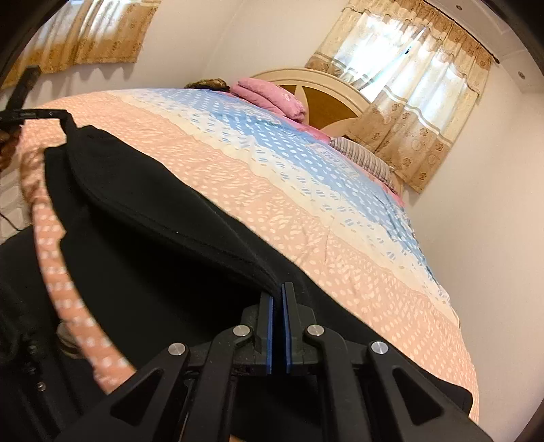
Q: Which of the surface at (x=333, y=78) and the surface at (x=168, y=295) is at the greater distance from the camera?
1) the surface at (x=168, y=295)
2) the surface at (x=333, y=78)
A: 2
Q: How long would a straight line from the surface at (x=273, y=104) to the surface at (x=333, y=78) be?
1) 0.7 meters
2) 0.4 meters
A: 1
Q: Quick one: the surface at (x=281, y=148) nearer the lens than the surface at (x=273, y=104)?
1) Yes
2) No
A: 1
